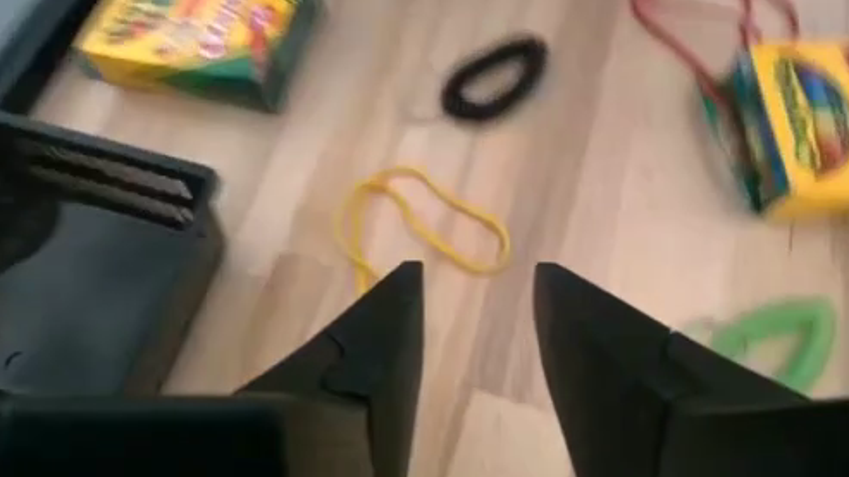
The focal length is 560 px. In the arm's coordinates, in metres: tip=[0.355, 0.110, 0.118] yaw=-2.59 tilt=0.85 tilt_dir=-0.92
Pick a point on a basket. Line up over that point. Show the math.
Basket: pixel (50, 240)
Where the gripper would land: (494, 393)
Error right in the image ≈ -0.199 m
Error up in the image ≈ 0.067 m
Image right, in the arm's axes = (cos(yaw), sin(yaw)) = (cos(-2.59), sin(-2.59)) = (-0.852, -0.524)
Image up, in the arm's axes = (-sin(yaw), cos(yaw)) = (0.524, -0.852)
Move = error right × image right + error up × image up = -0.199 × (-0.852, -0.524) + 0.067 × (0.524, -0.852) = (0.205, 0.047) m
Target = tip + move = (0.355, 0.110) + (0.205, 0.047) = (0.560, 0.157) m
Distance to move = √(0.205² + 0.047²) = 0.210 m
Already lined up (within 0.02 m)? 0.210 ≥ 0.02, so no
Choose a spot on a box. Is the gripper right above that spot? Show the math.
Box: pixel (204, 19)
Where the gripper would land: (494, 393)
Error right in the image ≈ -0.130 m
Error up in the image ≈ 0.167 m
Image right, in the arm's axes = (cos(yaw), sin(yaw)) = (cos(-2.59), sin(-2.59)) = (-0.852, -0.524)
Image up, in the arm's axes = (-sin(yaw), cos(yaw)) = (0.524, -0.852)
Move = error right × image right + error up × image up = -0.130 × (-0.852, -0.524) + 0.167 × (0.524, -0.852) = (0.198, -0.074) m
Target = tip + move = (0.355, 0.110) + (0.198, -0.074) = (0.553, 0.036) m
Distance to move = √(0.198² + (-0.074)²) = 0.211 m
Lined up (within 0.02 m)? 0.211 ≥ 0.02, so no
